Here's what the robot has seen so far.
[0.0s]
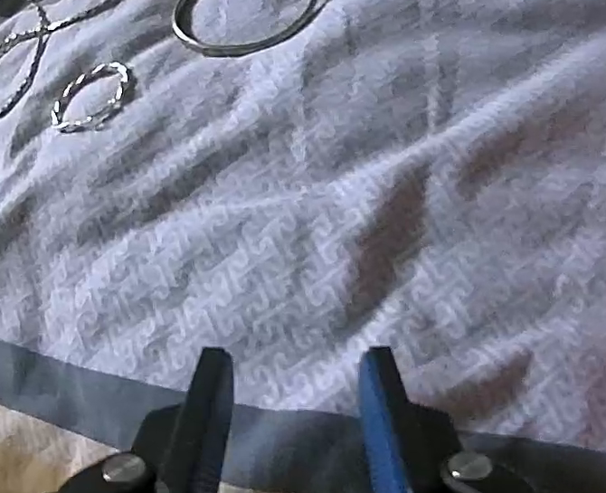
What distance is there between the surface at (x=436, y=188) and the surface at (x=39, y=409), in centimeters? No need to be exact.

15 centimeters

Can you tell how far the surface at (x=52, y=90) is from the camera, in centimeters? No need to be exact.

23 centimeters

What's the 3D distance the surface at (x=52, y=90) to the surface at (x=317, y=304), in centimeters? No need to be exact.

17 centimeters

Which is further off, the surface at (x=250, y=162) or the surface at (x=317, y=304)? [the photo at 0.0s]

the surface at (x=250, y=162)

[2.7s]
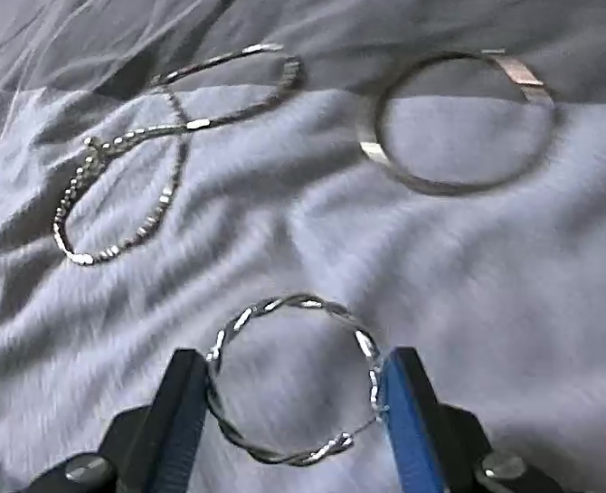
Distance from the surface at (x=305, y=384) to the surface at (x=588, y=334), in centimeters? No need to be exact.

8 centimeters

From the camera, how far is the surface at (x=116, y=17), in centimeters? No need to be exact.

30 centimeters

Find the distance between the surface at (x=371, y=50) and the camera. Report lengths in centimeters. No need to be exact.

22 centimeters

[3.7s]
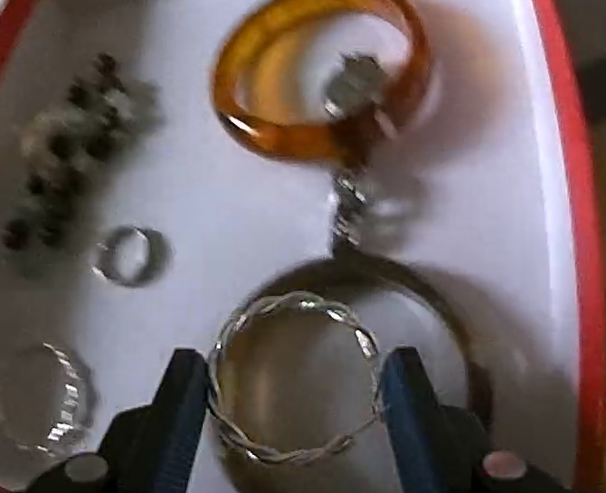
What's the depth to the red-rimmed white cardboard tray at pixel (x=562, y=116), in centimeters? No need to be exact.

13 centimeters

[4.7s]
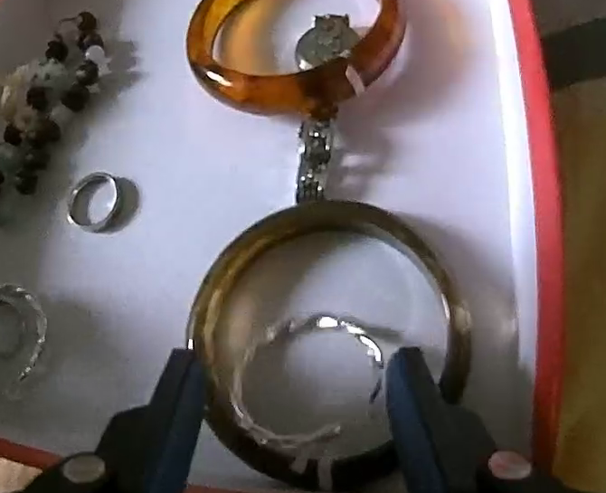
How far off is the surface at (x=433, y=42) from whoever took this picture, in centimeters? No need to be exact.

17 centimeters

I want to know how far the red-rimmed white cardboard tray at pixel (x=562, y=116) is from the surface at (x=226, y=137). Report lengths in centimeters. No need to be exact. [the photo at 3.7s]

11 centimeters

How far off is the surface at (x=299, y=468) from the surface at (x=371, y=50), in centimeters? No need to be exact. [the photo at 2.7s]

16 centimeters

